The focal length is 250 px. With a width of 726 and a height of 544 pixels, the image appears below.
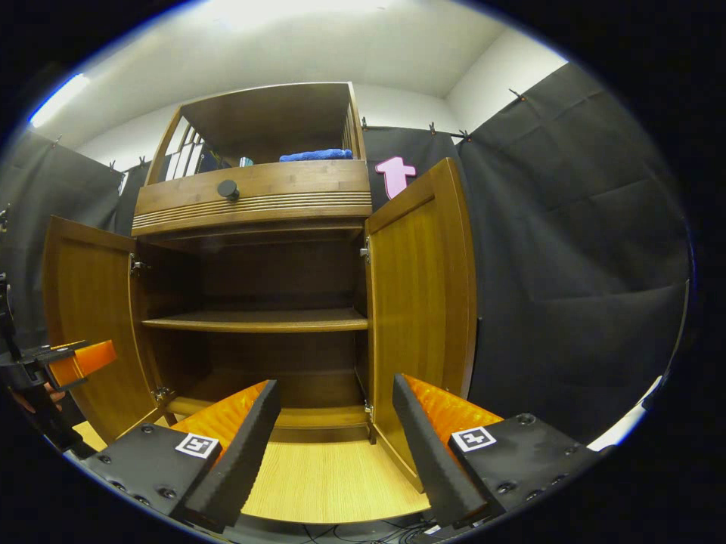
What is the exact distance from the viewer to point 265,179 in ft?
1.487

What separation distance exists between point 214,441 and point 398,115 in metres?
1.981

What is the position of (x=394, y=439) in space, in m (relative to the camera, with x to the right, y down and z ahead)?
(0.074, 0.355, 0.353)

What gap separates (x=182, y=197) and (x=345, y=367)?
84.3 cm

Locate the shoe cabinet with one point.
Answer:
(257,248)

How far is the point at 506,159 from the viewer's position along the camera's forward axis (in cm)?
88.0

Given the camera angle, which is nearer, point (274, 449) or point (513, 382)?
point (274, 449)

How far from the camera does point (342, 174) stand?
48.1 cm

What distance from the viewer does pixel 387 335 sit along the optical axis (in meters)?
0.401

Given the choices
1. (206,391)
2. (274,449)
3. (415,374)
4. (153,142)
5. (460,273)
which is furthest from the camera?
(153,142)

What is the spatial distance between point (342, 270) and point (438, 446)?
0.831 metres

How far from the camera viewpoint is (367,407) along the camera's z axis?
0.486 meters

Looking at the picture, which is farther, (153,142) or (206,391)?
(153,142)

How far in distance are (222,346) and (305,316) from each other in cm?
44.9

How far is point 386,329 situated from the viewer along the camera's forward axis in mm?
404

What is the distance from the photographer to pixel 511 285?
0.889 m

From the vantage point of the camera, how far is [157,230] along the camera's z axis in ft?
1.281

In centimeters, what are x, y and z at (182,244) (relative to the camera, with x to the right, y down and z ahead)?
(-54.7, -10.2, 58.9)
